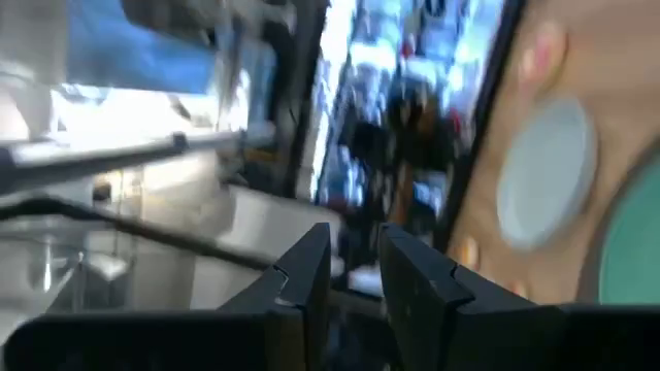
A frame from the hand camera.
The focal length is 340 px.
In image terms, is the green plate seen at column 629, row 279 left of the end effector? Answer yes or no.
no
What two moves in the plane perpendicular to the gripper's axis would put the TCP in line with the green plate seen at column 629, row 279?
22.0 cm to the right; 10.3 cm down
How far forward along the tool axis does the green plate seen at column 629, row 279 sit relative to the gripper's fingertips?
roughly 11.9 cm
